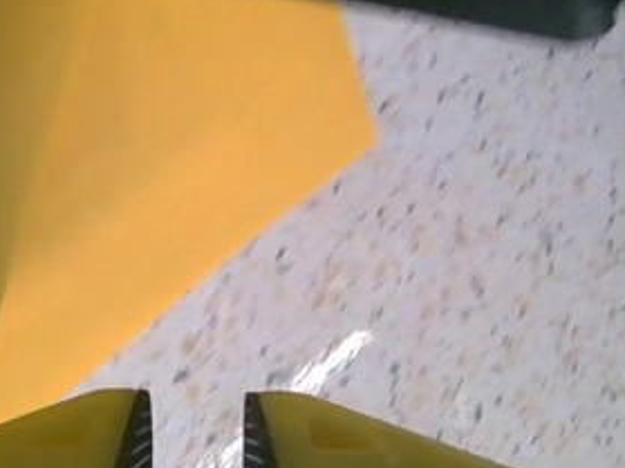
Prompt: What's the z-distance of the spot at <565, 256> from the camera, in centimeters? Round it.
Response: That's 22 centimeters.

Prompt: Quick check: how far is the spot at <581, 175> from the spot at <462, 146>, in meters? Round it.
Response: About 0.05 meters.

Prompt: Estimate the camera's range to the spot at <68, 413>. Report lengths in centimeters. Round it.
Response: Looks like 8 centimeters.

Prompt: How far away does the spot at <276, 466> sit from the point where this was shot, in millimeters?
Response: It's about 74 millimeters away.

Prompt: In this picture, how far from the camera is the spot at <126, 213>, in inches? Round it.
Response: Approximately 5 inches.

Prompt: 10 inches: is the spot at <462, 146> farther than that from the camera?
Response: nope

